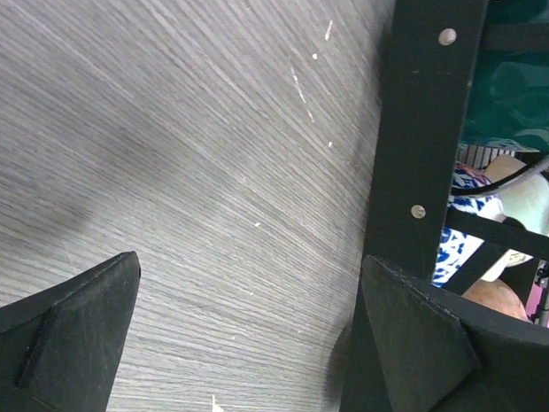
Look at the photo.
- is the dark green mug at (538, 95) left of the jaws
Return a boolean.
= False
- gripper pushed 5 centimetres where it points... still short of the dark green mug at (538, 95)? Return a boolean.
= True
